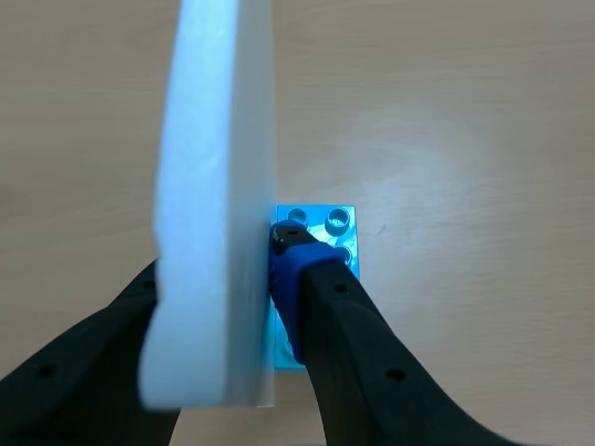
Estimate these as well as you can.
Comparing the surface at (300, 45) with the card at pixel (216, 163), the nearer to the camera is the card at pixel (216, 163).
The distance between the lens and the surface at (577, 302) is 198 mm.
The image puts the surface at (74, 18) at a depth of 271 mm.
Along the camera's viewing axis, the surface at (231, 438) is 177 mm out.
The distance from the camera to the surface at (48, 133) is 238 mm.
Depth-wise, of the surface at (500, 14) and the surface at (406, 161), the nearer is the surface at (406, 161).
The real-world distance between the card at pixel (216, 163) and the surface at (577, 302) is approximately 196 mm.
